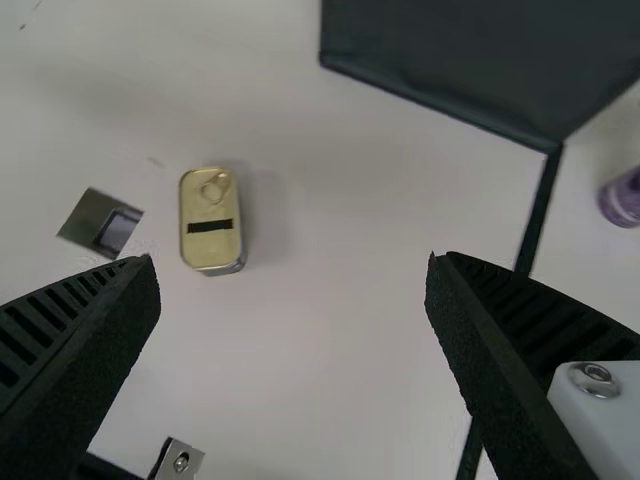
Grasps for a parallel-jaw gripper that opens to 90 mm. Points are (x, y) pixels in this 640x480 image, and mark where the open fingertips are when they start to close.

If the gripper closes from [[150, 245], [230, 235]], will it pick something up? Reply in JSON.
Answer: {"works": false, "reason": "finger_hits_object"}

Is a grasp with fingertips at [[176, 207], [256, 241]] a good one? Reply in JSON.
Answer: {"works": true}

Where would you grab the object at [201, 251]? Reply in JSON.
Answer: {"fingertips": [[176, 230], [255, 221]]}

